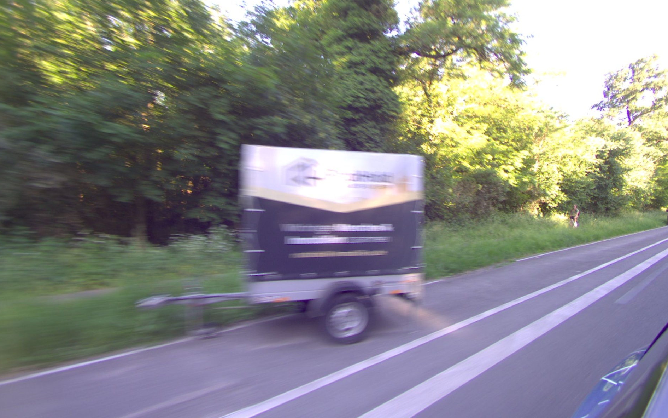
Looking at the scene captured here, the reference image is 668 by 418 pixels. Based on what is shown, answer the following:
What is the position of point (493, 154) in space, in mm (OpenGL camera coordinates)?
(9605, 3190, -21203)

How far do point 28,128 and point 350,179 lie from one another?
8151 mm

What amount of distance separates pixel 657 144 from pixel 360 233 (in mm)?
69791

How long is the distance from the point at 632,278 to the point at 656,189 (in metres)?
59.8

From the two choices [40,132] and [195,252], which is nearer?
[195,252]

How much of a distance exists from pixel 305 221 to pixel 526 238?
11562 mm

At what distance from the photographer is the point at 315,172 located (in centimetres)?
406

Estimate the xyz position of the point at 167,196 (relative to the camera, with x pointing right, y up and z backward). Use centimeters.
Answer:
(-460, 34, -965)

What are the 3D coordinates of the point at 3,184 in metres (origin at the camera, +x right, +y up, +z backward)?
(-7.32, 0.51, -7.69)

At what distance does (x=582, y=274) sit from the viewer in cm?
787

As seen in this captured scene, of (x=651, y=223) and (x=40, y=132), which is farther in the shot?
(x=651, y=223)

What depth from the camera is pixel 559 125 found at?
86.9 feet

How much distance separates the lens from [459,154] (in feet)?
70.5

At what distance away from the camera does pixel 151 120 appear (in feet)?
26.3

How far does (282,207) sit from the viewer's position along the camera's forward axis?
388 centimetres

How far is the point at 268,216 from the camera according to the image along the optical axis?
3.86 meters

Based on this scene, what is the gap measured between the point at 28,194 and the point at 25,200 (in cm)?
110

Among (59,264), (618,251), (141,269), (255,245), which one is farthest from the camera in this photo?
(618,251)

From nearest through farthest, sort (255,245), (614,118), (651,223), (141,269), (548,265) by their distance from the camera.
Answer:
1. (255,245)
2. (141,269)
3. (548,265)
4. (651,223)
5. (614,118)

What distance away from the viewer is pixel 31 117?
27.5 feet

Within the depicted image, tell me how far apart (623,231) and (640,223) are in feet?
27.9

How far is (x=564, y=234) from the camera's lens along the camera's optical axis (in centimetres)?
1498

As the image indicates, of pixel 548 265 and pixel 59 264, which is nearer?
pixel 59 264
